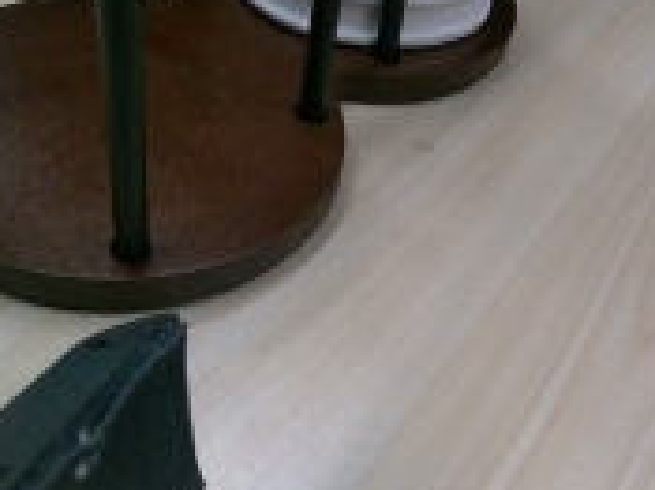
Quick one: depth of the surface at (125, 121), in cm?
15 centimetres, roughly.
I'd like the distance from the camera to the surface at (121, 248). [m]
Depth: 0.17 metres.
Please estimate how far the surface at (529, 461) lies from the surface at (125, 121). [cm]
Looks like 10 centimetres.
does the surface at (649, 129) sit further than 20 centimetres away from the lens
yes
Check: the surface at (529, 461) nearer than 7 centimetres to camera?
no
